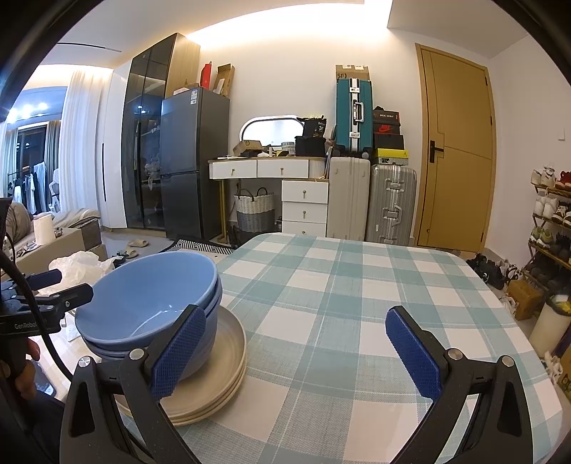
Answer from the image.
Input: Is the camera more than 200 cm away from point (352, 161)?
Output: no
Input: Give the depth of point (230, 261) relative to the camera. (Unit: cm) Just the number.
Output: 57
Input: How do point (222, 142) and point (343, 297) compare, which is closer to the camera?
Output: point (343, 297)
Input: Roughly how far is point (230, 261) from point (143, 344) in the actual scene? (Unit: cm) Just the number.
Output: 44
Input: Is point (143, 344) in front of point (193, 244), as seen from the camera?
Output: yes
